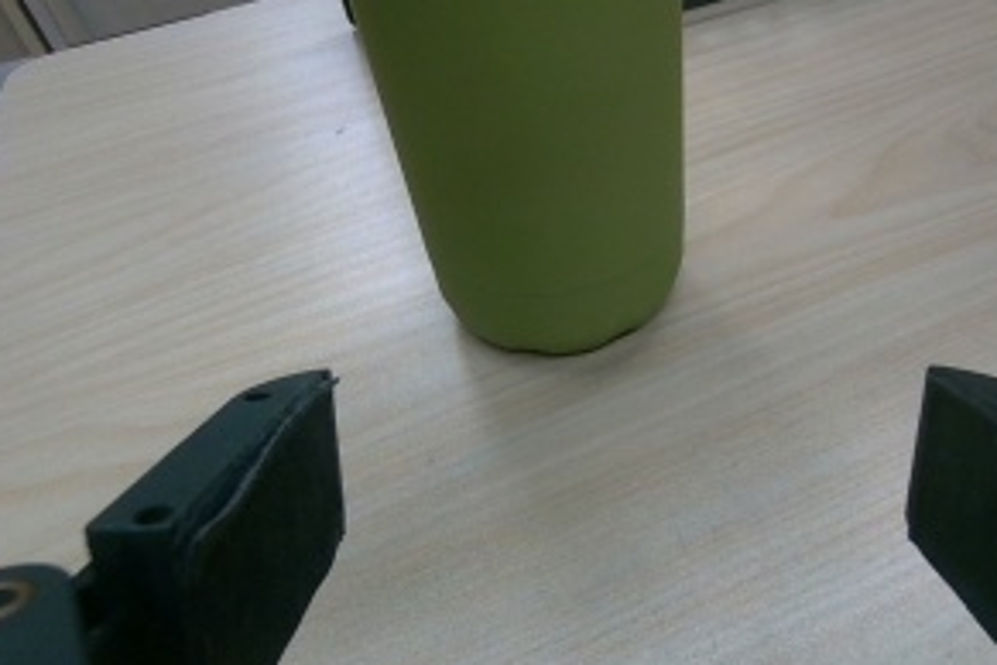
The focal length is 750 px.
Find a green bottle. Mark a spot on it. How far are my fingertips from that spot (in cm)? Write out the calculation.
Where the fingertips would meet: at (631, 403), depth ≈ 11.4 cm
Green bottle: at (522, 32), depth ≈ 14.1 cm
Forward = object depth - fingertip depth = 14.1 - 11.4 = 2.7 cm
Right of the fingertips ≈ -1.8 cm
Down from the fingertips ≈ -6.9 cm
Distance = sqrt(forward^2 + right^2 + down^2) = sqrt(2.7^2 + (-1.8)^2 + (-6.9)^2) = 7.6 cm
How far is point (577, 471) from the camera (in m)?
0.173
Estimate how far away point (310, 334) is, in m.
0.218
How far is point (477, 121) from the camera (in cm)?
15.4
